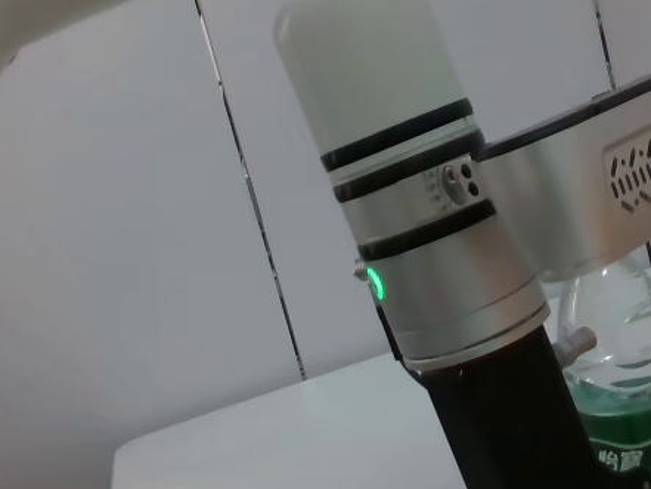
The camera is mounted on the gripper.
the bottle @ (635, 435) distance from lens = 41.8 cm
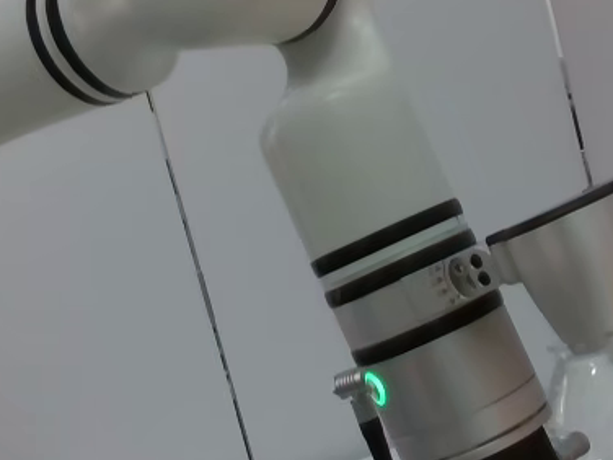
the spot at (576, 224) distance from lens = 33.9 cm
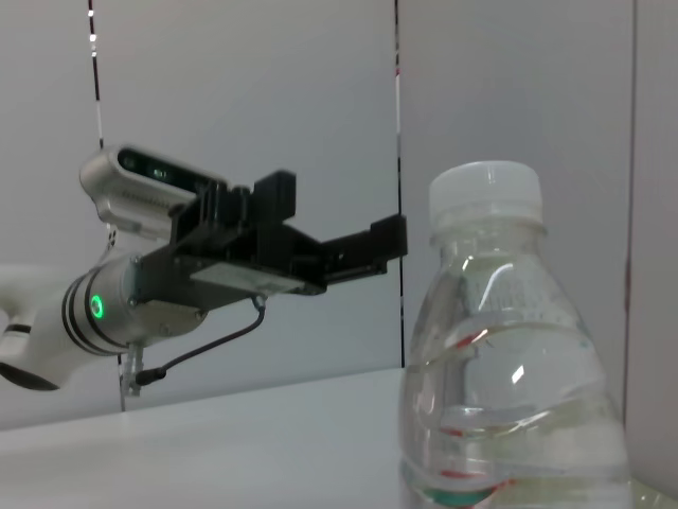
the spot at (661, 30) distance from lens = 53.4 cm
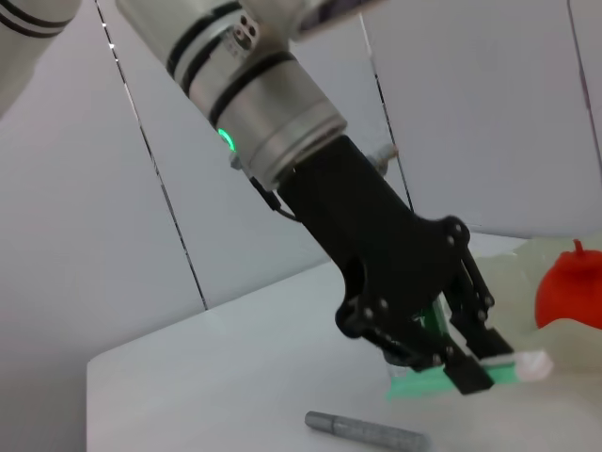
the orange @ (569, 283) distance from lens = 47.0 cm
